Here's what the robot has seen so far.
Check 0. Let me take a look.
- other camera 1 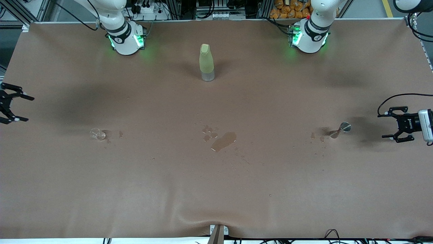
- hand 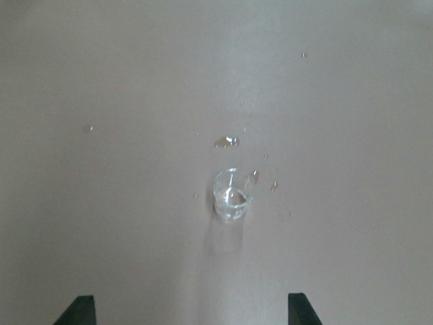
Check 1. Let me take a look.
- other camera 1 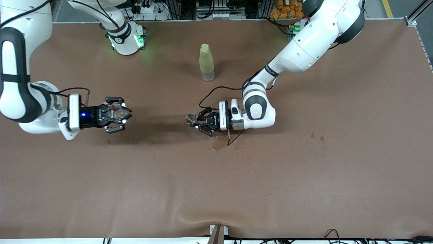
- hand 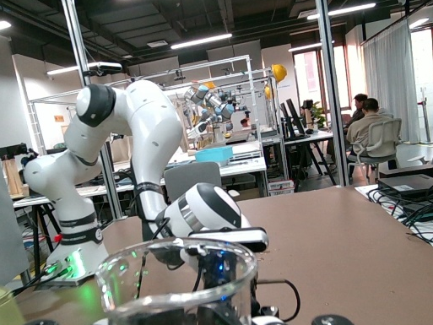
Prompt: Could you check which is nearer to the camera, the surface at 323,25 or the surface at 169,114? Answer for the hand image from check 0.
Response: the surface at 169,114

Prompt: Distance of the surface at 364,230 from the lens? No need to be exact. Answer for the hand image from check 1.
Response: approximately 40 inches

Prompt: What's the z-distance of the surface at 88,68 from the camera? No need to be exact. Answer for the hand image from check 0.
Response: approximately 21 inches

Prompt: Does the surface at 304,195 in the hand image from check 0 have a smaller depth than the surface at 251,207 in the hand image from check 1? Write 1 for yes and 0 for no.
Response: 1

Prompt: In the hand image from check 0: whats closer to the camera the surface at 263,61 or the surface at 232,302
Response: the surface at 232,302

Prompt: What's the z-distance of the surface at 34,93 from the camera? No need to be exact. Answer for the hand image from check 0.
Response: approximately 20 inches

